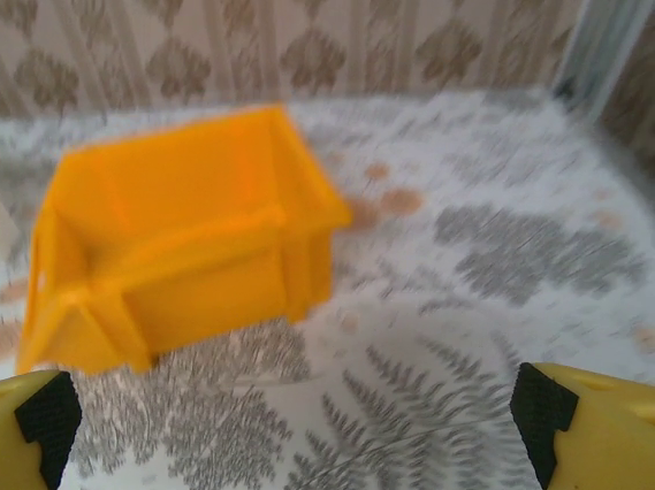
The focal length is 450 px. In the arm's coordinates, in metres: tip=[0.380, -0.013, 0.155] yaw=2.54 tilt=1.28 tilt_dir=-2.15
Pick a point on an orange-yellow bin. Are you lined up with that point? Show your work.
Orange-yellow bin: pixel (177, 236)
Spot straight below the gripper: below the image
Gap right in the image ≈ -0.090 m
Gap up in the image ≈ 0.187 m
Image right, in the arm's axes = (cos(yaw), sin(yaw)) = (cos(2.54), sin(2.54)) = (-0.824, 0.566)
Image up, in the arm's axes = (-sin(yaw), cos(yaw)) = (-0.566, -0.824)
Move = gap right * image right + gap up * image up = -0.090 * (-0.824, 0.566) + 0.187 * (-0.566, -0.824) = (-0.032, -0.205) m
Target = tip + move = (0.380, -0.013) + (-0.032, -0.205) = (0.348, -0.218) m
Length of the move = sqrt((-0.032)^2 + (-0.205)^2) = 0.207 m
Lined up (within 0.02 m)? 0.207 >= 0.02, so no
